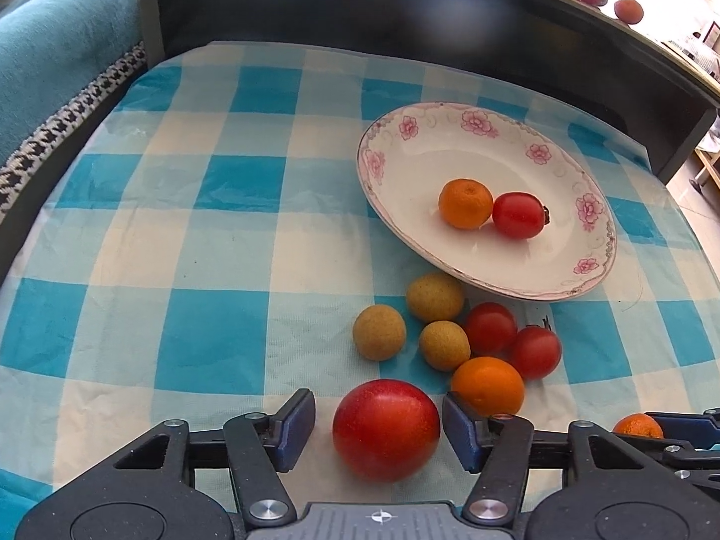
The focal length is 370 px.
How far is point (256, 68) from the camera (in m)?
0.263
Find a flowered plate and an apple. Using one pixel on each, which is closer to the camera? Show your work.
Flowered plate: at (416, 148), depth ≈ 25.5 cm
Apple: at (386, 425), depth ≈ 12.4 cm
Depths: 12.4 < 25.5
Answer: apple
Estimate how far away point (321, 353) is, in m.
0.182
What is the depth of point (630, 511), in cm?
5.1
